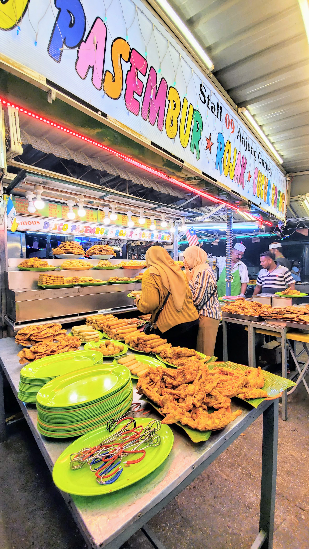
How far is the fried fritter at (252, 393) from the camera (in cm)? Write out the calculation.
Edges: (238, 393), (267, 395)
True span ≈ 17.3 cm
Span in the image = √((267 - 238)² + (395 - 393)²) = 29 px
Focal length ≈ 230 px
Distance from the camera = focal length · true span / span in the image = 230 · 17.3 / 29 = 137.2 cm
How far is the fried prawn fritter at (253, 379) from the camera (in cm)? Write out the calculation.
Edges: (258, 367), (258, 388)
True span ≈ 14.1 cm
Span in the image = 388 - 367 = 21 px
Distance from the camera = focal length · true span / span in the image = 230 · 14.1 / 21 = 154.4 cm
